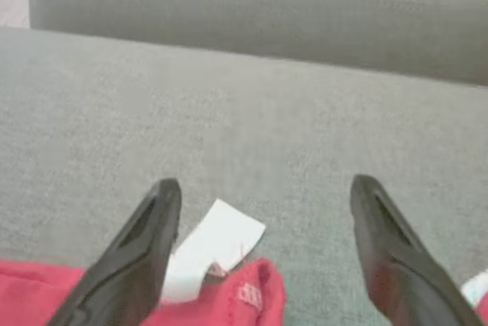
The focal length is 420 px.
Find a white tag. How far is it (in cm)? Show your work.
Position in the image: (226, 234)
Edges: (171, 302), (242, 214)
Size in pixels = sqrt((242 - 171)^2 + (302 - 214)^2) = 113 px
Actual size: about 4.8 cm
Depth = focal length * actual size / size in pixels = 420 * 4.8 / 113 = 17.8 cm
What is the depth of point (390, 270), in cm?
8.3
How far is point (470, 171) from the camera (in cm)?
21.9
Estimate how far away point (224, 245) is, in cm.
17.5
